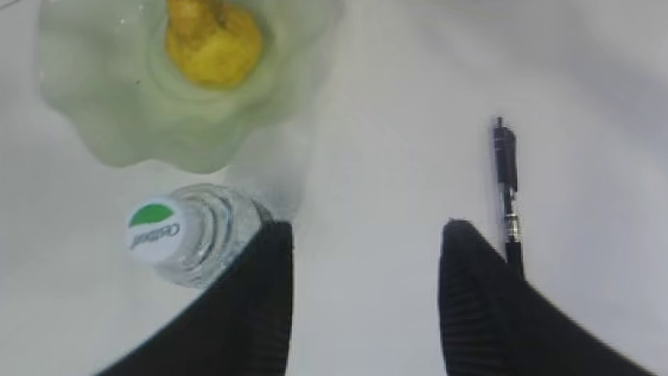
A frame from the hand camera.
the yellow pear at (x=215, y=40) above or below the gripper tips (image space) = above
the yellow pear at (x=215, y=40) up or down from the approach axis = down
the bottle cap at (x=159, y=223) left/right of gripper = left
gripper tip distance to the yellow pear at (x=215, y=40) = 324mm
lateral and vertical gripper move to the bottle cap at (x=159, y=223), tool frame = left: 94mm, down: 75mm
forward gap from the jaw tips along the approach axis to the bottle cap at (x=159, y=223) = 135mm
